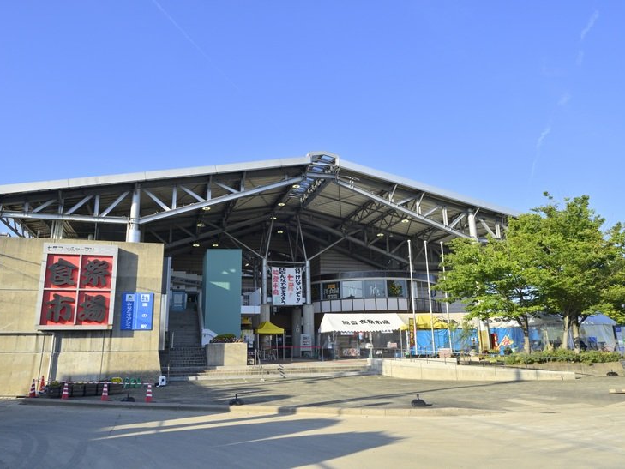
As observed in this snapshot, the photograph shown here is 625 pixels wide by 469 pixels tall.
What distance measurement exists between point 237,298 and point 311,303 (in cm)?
1456

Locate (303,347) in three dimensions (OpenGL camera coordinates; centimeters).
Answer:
(-67, -869, -3578)

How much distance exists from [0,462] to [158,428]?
3.57m

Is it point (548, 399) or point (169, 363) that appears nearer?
point (548, 399)

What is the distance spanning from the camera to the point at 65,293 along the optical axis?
21.3m

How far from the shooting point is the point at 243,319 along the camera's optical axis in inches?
1659

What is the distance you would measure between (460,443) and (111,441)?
21.8 feet

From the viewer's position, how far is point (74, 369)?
20.6m

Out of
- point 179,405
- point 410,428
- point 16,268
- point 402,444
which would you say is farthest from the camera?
point 16,268

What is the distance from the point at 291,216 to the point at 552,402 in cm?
3042

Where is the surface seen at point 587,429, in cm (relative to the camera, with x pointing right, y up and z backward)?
(548, -389, -941)

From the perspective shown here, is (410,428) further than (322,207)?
No

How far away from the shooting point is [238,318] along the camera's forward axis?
29196 mm

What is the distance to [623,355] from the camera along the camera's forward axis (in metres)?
26.4

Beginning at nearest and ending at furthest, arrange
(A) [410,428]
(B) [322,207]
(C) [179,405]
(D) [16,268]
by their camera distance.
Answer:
(A) [410,428] < (C) [179,405] < (D) [16,268] < (B) [322,207]

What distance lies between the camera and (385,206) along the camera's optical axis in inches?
1350

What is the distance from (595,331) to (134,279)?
93.9 feet

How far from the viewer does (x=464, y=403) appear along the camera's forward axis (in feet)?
45.7

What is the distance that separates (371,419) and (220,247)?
35.0m

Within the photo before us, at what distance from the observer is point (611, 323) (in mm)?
30759

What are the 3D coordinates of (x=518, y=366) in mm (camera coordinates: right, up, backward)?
(10238, -6578, -23464)

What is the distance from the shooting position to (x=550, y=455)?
727cm
